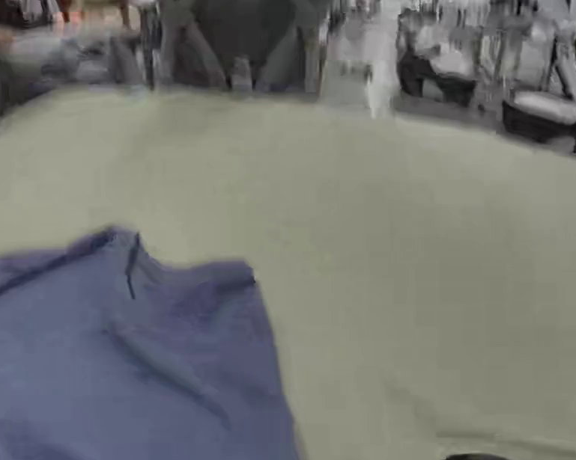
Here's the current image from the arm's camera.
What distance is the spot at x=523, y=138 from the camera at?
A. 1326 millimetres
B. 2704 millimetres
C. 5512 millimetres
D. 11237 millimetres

B

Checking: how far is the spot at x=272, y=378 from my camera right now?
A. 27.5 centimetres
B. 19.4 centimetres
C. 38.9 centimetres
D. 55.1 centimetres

A

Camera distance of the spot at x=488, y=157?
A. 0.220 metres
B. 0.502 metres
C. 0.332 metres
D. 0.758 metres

D

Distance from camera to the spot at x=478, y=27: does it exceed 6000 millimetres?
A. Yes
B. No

B

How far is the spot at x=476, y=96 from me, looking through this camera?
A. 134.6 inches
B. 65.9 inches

A

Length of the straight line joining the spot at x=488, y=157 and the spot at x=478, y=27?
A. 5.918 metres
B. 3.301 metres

B

